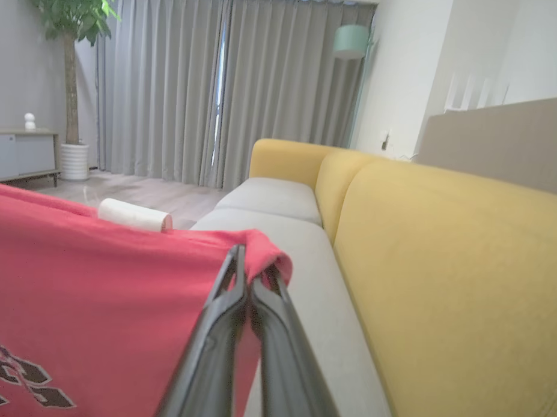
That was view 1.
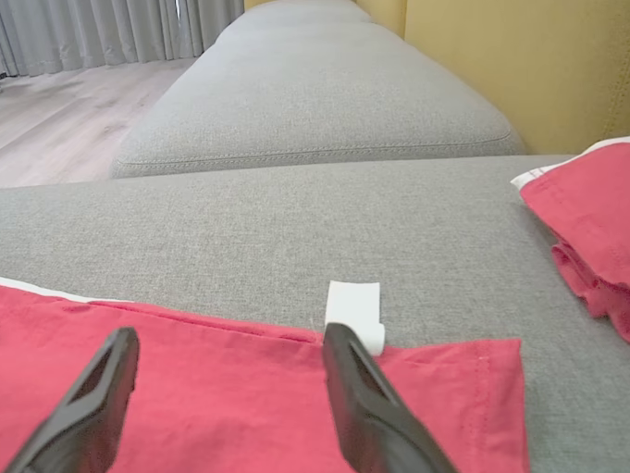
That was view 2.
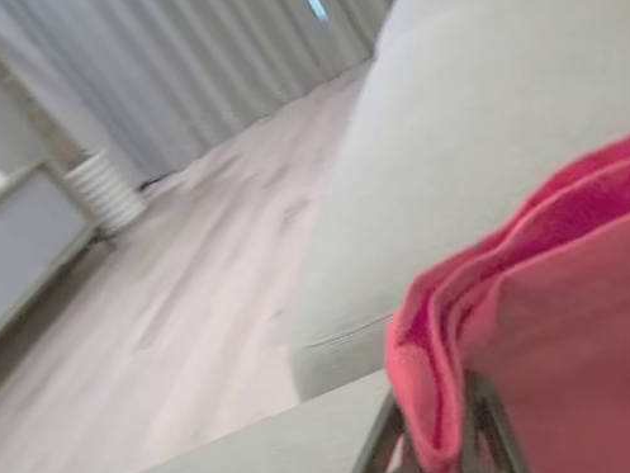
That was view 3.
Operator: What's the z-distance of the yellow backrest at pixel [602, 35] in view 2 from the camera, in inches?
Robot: The yellow backrest at pixel [602, 35] in view 2 sits about 21.8 inches away.
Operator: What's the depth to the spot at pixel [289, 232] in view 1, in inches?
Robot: 44.1 inches from the camera.
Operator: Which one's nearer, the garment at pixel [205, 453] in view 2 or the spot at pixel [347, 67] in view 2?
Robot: That's the garment at pixel [205, 453] in view 2.
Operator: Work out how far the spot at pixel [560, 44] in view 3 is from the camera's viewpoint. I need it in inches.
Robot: 29.0 inches, roughly.
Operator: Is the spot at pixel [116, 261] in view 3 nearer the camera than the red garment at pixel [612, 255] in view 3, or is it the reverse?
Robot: the red garment at pixel [612, 255] in view 3
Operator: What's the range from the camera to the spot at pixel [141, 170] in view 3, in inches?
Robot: Approximately 165.2 inches.
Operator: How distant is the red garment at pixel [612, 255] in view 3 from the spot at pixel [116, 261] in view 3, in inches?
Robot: My estimate is 118.6 inches.
